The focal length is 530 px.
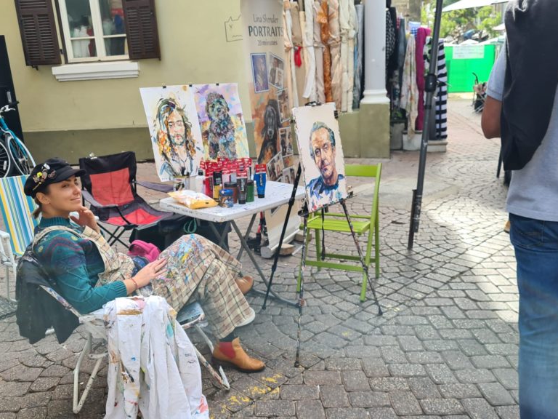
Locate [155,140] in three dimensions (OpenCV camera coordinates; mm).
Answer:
(-955, -529, 4052)

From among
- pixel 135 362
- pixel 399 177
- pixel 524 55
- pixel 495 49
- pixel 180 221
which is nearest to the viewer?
pixel 524 55

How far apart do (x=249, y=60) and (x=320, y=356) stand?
2.45 metres

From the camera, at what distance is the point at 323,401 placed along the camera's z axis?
269cm

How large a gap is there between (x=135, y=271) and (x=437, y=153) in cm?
757

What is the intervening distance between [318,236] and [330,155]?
945mm

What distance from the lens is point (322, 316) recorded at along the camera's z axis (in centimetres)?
359

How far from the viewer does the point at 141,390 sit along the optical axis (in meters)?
2.34

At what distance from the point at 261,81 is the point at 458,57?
17982mm

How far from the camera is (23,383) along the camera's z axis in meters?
2.92

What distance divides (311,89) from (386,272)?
12.1 ft

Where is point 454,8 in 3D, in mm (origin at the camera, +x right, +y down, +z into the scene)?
(3439, -3937, 10322)

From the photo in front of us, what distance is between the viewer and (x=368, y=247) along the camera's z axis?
3889 millimetres

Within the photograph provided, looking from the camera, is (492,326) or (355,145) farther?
(355,145)

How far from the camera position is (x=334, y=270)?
441 centimetres

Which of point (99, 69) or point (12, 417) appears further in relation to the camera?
point (99, 69)

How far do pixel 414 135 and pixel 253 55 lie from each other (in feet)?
18.4

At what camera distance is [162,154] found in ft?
13.3

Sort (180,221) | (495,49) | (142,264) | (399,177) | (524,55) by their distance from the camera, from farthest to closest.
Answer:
(495,49) > (399,177) > (180,221) > (142,264) > (524,55)

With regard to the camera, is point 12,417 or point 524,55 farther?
point 12,417

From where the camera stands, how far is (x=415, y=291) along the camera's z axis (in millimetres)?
3929

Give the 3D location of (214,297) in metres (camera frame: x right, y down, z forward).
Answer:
(-0.34, 0.47, 2.79)

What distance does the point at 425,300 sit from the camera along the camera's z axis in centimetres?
376
